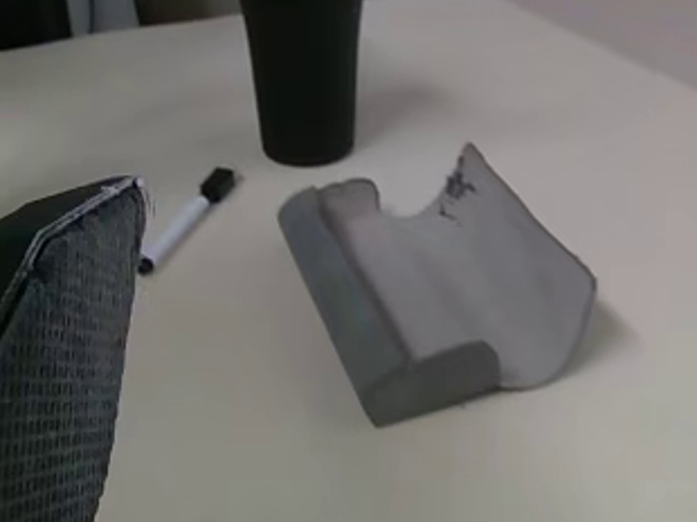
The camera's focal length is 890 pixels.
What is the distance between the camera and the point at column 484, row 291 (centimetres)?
42.1 cm
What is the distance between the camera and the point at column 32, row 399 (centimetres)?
7.1 cm
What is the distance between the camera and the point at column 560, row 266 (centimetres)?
41.8 cm
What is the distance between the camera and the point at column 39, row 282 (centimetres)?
7.3 cm
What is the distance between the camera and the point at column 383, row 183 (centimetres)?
52.7 cm
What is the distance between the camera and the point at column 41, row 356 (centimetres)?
7.3 cm
